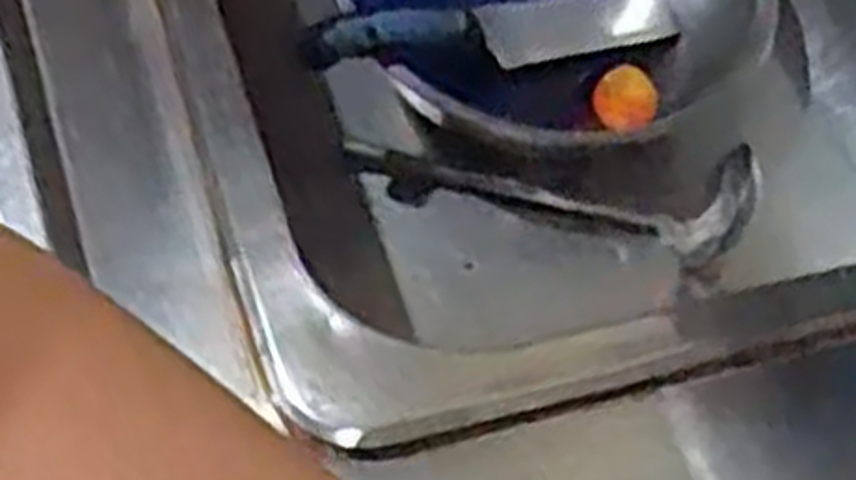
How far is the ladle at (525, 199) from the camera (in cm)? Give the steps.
Edge pixels: (347, 165), (758, 168)
True size ≈ 24.9 cm
Size in the image = √((758 − 347)² + (168 − 165)²) = 411 px
Focal length ≈ 1380 px
Distance = focal length × true size / size in the image = 1380 × 24.9 / 411 = 83.6 cm
